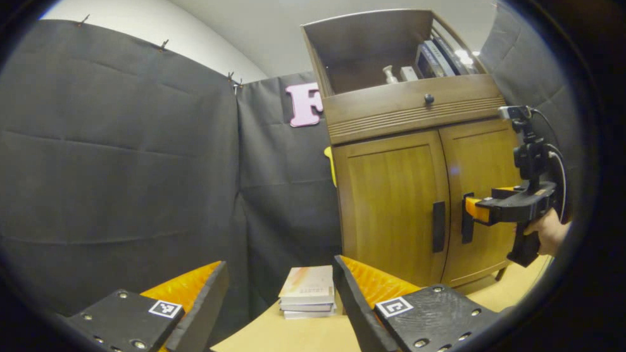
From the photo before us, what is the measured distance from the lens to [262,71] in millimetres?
2379

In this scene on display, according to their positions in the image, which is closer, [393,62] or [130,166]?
[130,166]

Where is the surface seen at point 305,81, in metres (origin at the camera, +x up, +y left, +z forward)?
(0.762, 0.032, 1.314)

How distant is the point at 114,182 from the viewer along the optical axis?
1.584 feet

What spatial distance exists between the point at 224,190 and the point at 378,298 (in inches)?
40.31

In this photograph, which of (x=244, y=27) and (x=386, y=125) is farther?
(x=244, y=27)

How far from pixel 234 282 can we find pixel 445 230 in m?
0.979

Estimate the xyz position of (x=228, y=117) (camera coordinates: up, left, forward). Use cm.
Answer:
(42.1, 52.8, 114.8)

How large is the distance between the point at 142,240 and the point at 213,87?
3.611 ft

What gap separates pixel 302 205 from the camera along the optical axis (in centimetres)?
111.7

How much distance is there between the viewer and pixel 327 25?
67.3 cm

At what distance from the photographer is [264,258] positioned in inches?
41.43

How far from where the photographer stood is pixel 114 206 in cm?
46.8

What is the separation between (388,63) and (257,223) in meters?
1.225

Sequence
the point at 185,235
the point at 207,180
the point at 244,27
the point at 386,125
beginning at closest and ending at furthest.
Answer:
1. the point at 386,125
2. the point at 185,235
3. the point at 207,180
4. the point at 244,27

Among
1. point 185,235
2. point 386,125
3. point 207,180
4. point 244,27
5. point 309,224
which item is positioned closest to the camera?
point 386,125

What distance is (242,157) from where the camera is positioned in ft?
3.743

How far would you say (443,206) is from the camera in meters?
0.439

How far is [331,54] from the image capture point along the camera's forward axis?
0.868 m

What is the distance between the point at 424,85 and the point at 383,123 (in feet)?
0.646

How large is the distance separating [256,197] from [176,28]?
5.744 ft

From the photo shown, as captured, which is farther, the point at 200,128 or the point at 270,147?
the point at 270,147

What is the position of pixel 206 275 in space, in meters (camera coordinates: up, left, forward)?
(-0.082, 0.071, 0.112)
